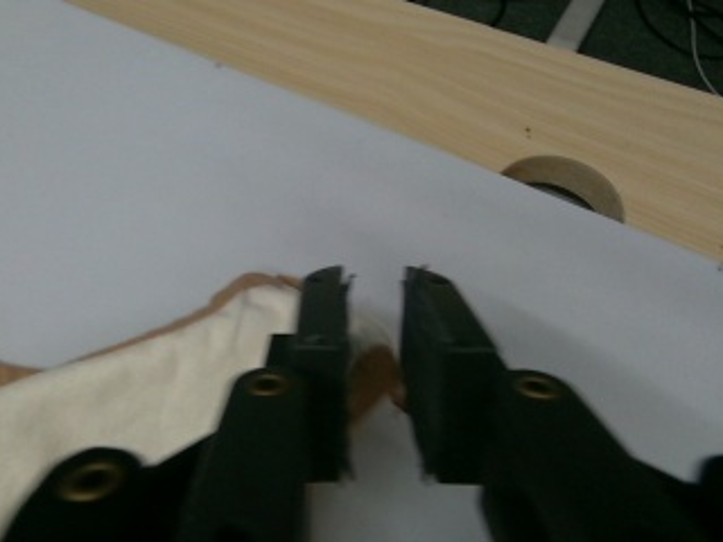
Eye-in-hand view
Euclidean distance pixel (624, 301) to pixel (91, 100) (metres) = 0.217
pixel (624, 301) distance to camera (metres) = 0.154
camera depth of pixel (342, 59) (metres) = 0.237
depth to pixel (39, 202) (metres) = 0.178
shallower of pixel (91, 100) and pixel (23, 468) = pixel (23, 468)
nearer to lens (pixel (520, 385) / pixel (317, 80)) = pixel (520, 385)
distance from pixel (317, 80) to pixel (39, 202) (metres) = 0.132
